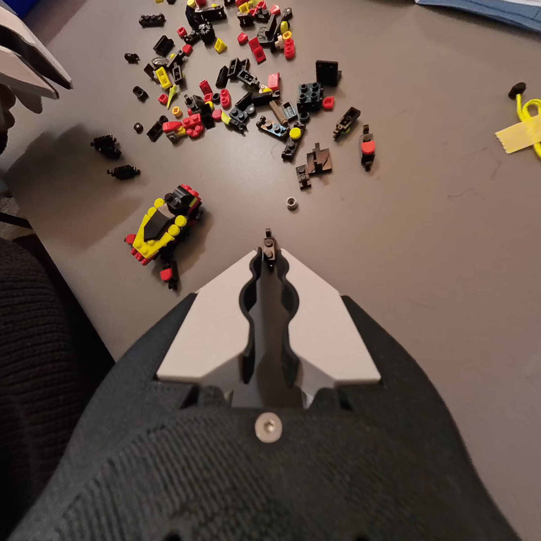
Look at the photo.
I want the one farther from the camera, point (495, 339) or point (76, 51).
point (76, 51)
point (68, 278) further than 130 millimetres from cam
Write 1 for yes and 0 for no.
1
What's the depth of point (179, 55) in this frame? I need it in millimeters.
207 millimetres
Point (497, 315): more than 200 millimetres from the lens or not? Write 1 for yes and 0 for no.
0
